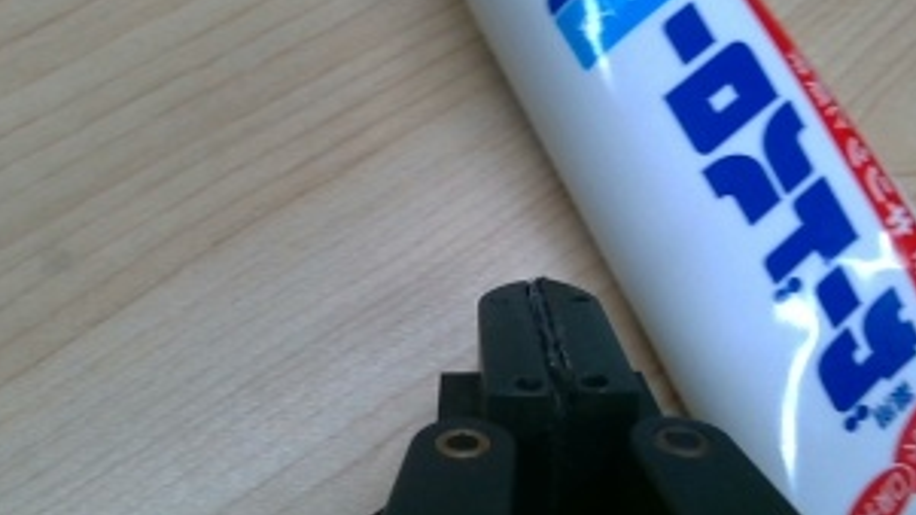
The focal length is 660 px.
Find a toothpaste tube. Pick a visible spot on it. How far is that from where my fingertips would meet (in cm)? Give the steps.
Where the fingertips would meet: at (519, 343), depth ≈ 11.4 cm
Toothpaste tube: at (835, 348), depth ≈ 10.3 cm
Ahead = object depth - fingertip depth = 10.3 - 11.4 = -1.1 cm
Right of the fingertips ≈ 4.9 cm
Down from the fingertips ≈ 0.0 cm
Straight-line distance = sqrt(ahead^2 + right^2 + down^2) = sqrt((-1.1)^2 + 4.9^2 + 0.0^2) = 5.0 cm
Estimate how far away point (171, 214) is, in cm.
12.7
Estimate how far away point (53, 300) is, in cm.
12.1
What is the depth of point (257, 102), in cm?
13.5
